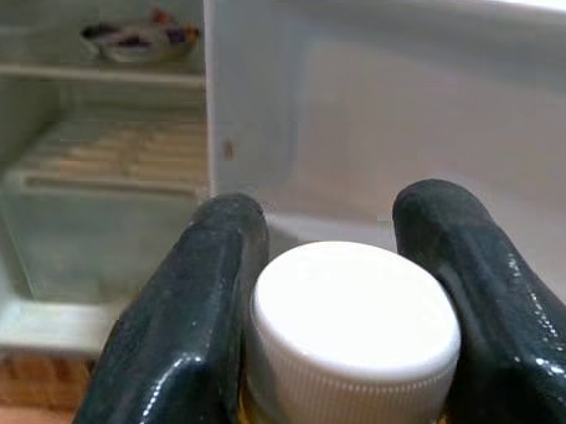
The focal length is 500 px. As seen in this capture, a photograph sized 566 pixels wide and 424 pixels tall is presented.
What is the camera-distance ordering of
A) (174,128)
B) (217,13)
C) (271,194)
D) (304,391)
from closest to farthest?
1. (304,391)
2. (217,13)
3. (271,194)
4. (174,128)

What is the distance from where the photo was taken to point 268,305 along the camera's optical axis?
6.8 cm

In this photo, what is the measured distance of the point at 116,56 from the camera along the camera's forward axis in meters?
0.652

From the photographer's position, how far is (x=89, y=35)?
2.214ft

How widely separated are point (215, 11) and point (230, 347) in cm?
33.4

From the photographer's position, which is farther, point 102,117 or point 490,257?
point 102,117

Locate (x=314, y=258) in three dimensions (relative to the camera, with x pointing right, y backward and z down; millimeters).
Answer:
(5, -76, 7)

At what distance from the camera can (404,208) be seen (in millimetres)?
94

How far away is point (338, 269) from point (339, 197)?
376 millimetres

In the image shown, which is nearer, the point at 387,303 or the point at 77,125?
the point at 387,303

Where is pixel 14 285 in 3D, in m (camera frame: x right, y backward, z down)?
(-0.433, -0.836, 0.118)

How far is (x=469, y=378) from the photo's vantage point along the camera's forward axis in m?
0.065

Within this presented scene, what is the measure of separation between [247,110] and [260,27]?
68 mm

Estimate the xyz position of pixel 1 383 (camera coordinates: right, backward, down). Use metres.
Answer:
(-0.466, -0.871, 0.284)

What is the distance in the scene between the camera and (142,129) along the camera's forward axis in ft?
2.768

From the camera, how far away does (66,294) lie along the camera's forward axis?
84.5 centimetres

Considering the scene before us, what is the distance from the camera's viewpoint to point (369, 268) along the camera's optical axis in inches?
2.92

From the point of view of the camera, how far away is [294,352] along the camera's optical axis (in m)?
0.063

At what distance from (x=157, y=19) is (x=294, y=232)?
0.494 metres

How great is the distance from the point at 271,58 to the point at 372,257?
34.7 cm

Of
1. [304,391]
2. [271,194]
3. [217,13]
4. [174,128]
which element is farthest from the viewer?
[174,128]
